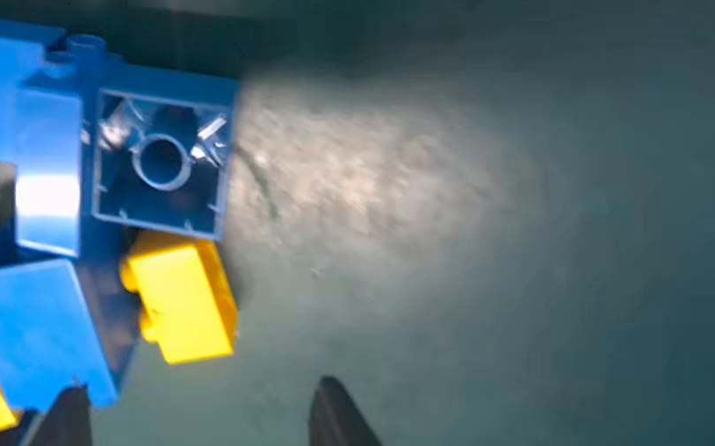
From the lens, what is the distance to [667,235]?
0.178 m

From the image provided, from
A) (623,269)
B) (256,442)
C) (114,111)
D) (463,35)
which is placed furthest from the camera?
(256,442)

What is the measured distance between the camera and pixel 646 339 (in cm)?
19.2

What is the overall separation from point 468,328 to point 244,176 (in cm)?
7.3

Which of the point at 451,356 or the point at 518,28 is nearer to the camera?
the point at 518,28

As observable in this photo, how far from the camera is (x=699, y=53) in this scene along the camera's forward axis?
0.157 m

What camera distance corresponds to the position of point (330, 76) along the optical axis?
0.150 meters

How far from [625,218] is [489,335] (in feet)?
0.147

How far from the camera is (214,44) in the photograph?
0.470 feet

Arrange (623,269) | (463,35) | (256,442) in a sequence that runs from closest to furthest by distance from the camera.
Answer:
(463,35) < (623,269) < (256,442)

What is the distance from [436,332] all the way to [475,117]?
0.196 feet

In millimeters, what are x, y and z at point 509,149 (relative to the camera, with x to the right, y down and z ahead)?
(36, -19, 164)

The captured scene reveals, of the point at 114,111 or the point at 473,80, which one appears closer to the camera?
the point at 114,111

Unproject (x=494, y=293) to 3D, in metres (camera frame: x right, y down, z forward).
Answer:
(0.034, 0.015, 0.182)

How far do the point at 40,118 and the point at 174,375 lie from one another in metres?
0.097

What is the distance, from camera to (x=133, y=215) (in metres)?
0.138

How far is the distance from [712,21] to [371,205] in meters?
0.085

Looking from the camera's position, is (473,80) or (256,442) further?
(256,442)

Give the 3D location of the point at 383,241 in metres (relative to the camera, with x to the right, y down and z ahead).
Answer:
(0.006, 0.003, 0.173)

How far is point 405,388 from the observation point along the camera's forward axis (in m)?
0.195

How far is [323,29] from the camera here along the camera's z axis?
0.474 feet

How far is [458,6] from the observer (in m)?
0.146
